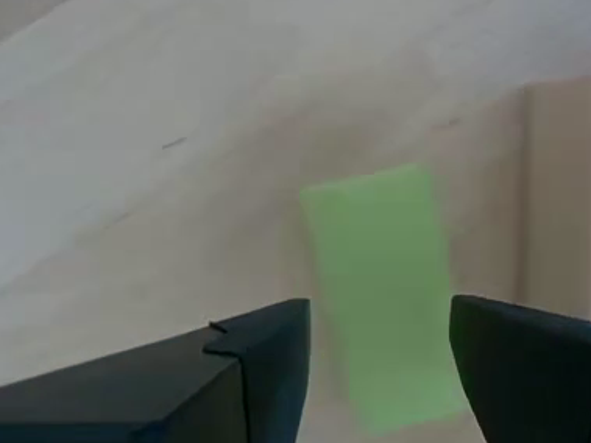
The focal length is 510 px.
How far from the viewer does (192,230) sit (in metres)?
0.123

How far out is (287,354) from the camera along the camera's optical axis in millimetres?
85

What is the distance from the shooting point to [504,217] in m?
0.128

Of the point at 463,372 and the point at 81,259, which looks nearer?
the point at 463,372

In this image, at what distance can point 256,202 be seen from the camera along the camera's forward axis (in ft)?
0.404

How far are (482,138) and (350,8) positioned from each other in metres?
0.045

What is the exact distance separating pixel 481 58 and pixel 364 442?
0.104 meters

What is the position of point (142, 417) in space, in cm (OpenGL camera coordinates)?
(-1.3, -1.6, -4.2)

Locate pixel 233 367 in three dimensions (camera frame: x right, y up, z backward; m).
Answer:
(-0.007, -0.017, -0.060)

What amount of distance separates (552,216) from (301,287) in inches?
2.69

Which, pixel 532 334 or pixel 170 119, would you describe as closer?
pixel 532 334

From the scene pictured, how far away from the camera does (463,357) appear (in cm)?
9.3

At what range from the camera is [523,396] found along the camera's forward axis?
0.073 meters

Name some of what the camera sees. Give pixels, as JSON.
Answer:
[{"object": "light green bar", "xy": [379, 286]}]

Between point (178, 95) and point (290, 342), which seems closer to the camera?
point (290, 342)

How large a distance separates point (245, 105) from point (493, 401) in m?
0.082

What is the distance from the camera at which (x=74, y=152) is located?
11.8 centimetres

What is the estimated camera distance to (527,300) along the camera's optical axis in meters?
0.132
